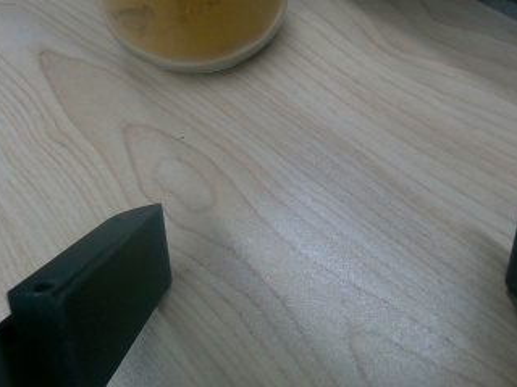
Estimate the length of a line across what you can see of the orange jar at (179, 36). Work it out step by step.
Real span ≈ 4.8 cm
Edges: (115, 36), (272, 36)
Apparent span = 272 - 115 = 157 px
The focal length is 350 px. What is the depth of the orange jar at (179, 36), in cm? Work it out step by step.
Distance = focal length * real span / apparent span = 350 * 4.8 / 157 = 10.7 cm
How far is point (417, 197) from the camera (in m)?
0.10
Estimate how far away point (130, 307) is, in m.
0.06
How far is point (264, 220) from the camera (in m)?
0.09
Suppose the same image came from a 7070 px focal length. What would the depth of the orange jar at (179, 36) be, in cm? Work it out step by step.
Distance = focal length * real span / apparent span = 7070 * 4.8 / 157 = 216.2 cm
